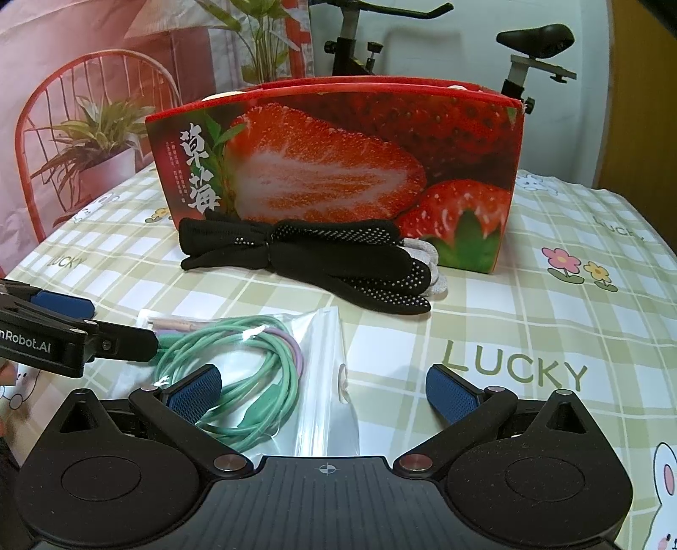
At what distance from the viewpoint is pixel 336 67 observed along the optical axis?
3.026 ft

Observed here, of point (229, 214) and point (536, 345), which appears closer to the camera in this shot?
point (536, 345)

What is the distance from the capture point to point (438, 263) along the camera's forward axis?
22.5 centimetres

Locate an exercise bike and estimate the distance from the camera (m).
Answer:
(345, 55), 0.875 m

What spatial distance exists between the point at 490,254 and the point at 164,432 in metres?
0.220

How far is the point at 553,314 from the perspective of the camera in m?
0.176

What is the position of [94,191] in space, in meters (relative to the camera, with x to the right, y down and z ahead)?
(-0.492, -0.225, 0.520)

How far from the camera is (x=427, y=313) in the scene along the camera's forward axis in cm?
19.3

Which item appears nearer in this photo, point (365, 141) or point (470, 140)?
point (470, 140)

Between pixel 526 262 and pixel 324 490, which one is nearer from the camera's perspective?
pixel 324 490

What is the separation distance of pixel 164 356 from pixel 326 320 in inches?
4.06

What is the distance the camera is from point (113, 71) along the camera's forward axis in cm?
42.5

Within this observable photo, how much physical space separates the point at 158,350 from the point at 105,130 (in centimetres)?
60.7

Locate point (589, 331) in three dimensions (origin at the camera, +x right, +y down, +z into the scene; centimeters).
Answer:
(18.3, 2.4, 15.8)

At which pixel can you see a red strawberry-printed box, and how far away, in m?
[338,169], 0.204 m

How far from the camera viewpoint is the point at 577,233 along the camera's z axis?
0.253 metres

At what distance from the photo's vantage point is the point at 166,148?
0.788 ft

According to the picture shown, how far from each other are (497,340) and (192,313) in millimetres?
203

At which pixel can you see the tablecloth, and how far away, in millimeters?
(528, 317), 177 millimeters

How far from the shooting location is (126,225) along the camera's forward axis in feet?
1.152
